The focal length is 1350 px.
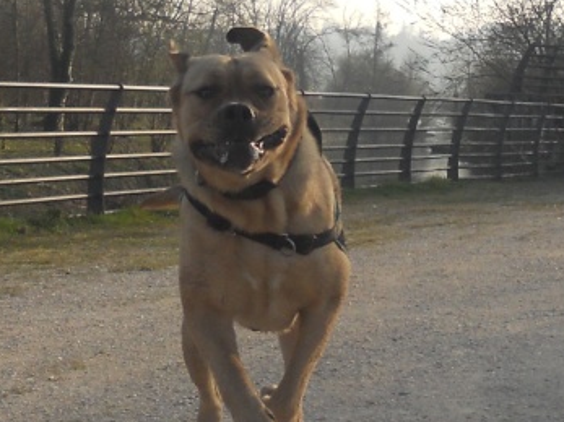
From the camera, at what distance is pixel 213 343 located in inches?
177

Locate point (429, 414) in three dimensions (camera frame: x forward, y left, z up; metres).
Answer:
(5.84, -0.64, -0.88)

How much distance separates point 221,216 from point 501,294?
520 centimetres

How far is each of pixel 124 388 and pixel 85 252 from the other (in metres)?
6.50

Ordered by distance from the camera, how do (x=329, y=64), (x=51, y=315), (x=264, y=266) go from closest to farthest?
(x=264, y=266) → (x=51, y=315) → (x=329, y=64)

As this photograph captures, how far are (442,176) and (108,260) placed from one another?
44.6 ft

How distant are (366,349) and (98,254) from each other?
5.73 meters

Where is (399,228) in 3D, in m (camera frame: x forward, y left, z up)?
(15.26, -1.33, -0.19)

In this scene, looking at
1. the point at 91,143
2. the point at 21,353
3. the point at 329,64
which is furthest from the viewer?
the point at 329,64

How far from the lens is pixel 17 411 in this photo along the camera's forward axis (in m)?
5.90

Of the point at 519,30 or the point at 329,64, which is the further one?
the point at 329,64

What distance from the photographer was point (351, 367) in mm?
6856

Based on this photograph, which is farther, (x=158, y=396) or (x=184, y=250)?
(x=158, y=396)

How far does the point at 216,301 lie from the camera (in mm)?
4551

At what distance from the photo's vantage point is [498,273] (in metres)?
10.6

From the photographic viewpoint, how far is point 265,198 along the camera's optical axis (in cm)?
455

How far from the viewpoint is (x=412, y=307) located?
8.87m

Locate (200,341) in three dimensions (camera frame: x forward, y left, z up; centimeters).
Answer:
(454, 27, -44)

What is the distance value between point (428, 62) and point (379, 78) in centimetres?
4118

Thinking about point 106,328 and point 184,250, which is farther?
point 106,328

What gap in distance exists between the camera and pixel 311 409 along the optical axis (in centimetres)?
594

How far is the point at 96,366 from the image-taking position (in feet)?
22.8

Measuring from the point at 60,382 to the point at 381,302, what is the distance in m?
3.14
